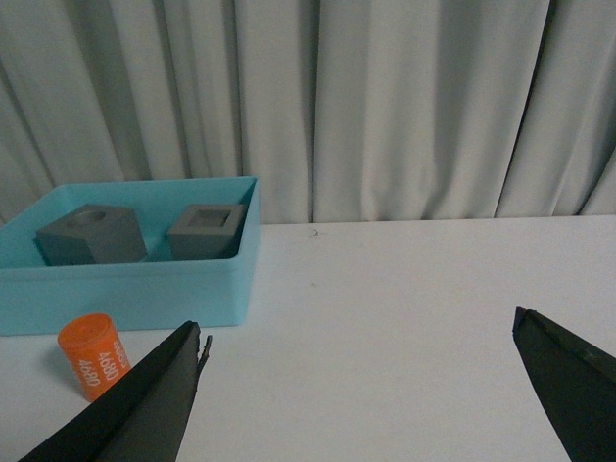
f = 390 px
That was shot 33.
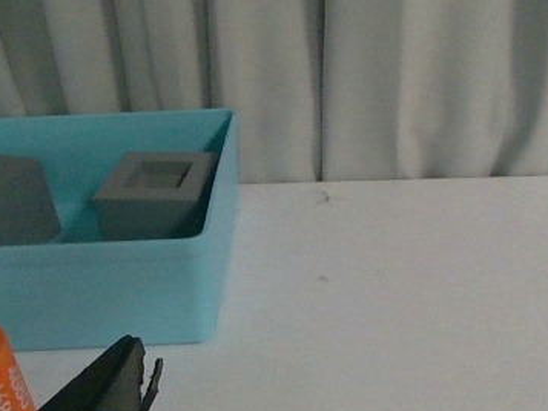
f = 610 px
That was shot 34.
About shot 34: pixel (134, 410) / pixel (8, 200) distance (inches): 19.8
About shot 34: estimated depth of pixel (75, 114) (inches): 24.9
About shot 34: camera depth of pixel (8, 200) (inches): 21.8
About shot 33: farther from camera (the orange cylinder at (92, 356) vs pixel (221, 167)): pixel (221, 167)
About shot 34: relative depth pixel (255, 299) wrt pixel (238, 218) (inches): -4.4
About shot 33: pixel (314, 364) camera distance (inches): 16.7
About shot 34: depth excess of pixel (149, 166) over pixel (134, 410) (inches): 18.3
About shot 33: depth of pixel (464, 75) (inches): 21.9
